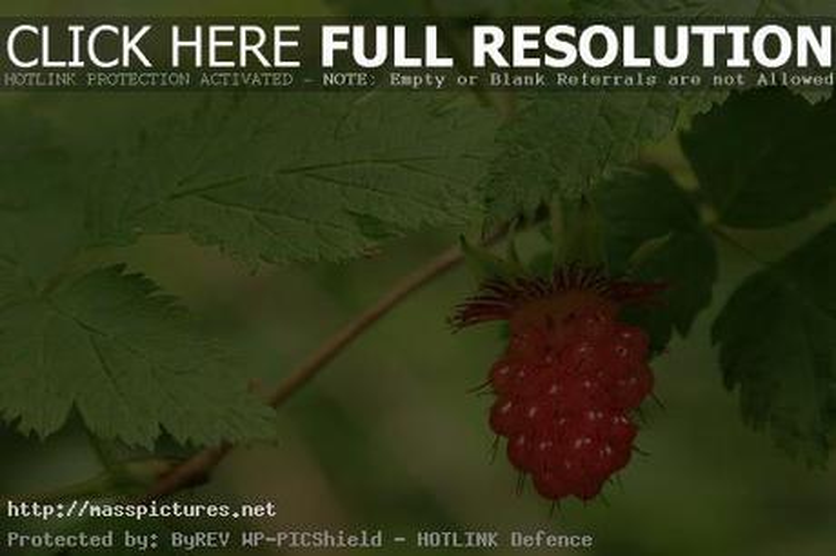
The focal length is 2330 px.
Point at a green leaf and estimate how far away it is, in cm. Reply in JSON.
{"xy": [297, 175], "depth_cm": 23.0}
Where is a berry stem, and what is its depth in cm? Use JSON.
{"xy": [309, 371], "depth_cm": 24.6}
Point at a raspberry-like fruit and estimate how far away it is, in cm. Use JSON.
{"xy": [566, 377], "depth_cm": 22.4}
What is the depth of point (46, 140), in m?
0.260
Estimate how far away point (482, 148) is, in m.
0.225
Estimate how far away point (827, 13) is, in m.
0.220
